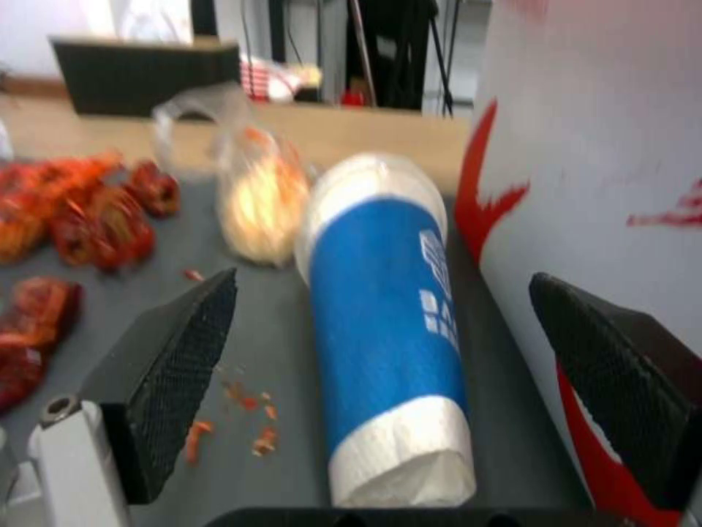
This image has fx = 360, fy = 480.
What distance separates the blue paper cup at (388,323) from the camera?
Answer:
About 5.9 in.
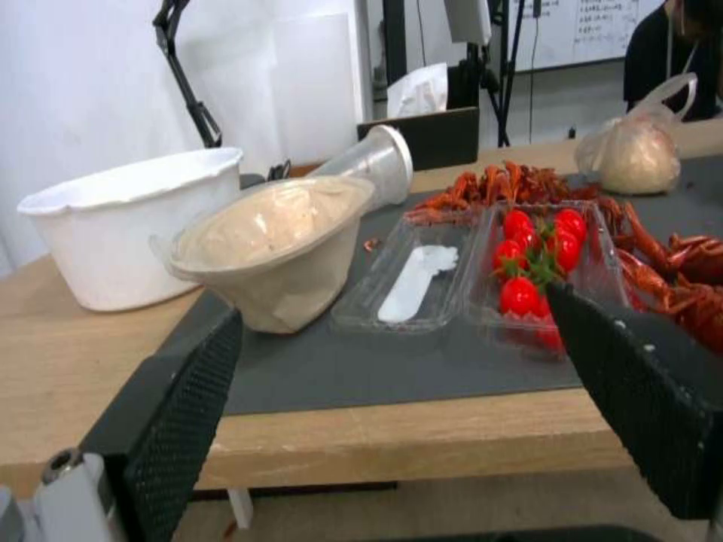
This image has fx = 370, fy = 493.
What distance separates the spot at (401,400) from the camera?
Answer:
About 8.8 in.
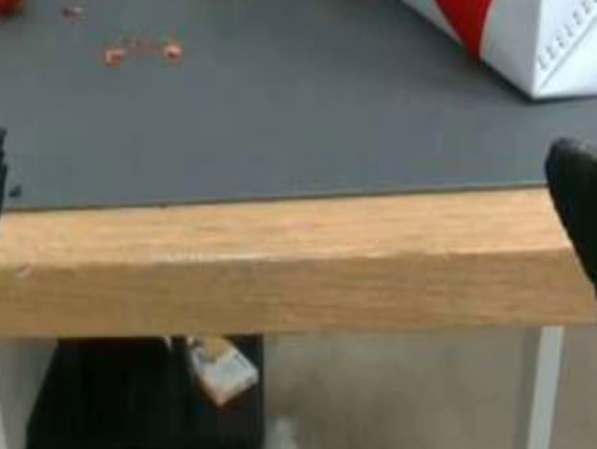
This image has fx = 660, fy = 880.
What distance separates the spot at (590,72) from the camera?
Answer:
About 11.2 in.
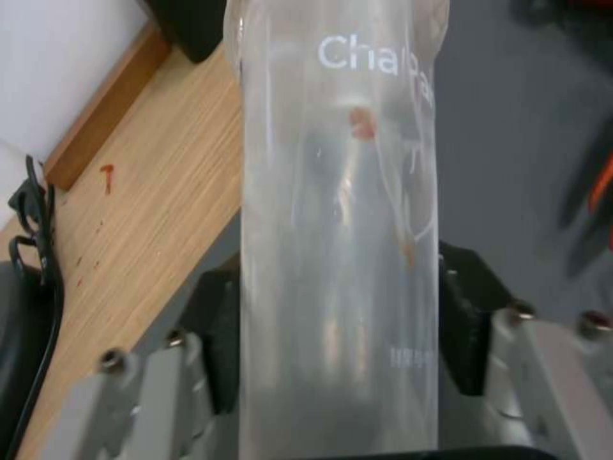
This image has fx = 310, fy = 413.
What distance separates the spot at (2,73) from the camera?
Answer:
About 9.7 in.
